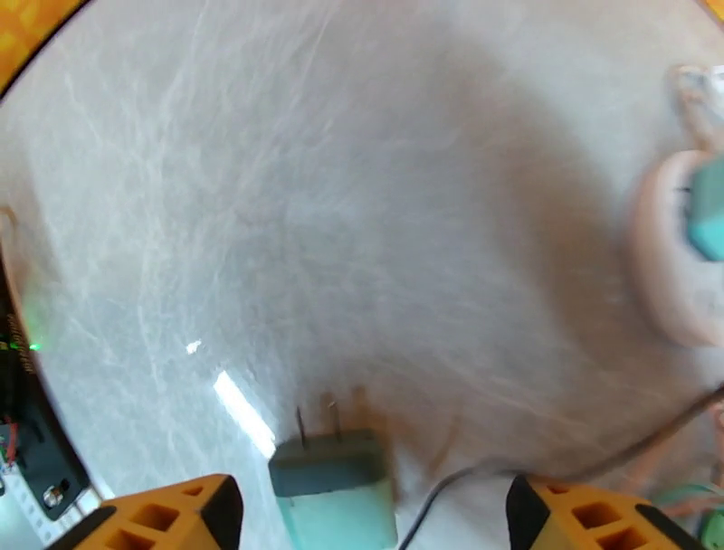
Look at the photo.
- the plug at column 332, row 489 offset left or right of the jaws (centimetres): left 2
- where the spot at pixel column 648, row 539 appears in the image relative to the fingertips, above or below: below
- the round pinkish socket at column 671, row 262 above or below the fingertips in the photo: above
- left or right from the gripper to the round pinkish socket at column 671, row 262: right
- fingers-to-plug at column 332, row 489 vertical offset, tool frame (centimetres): down 4
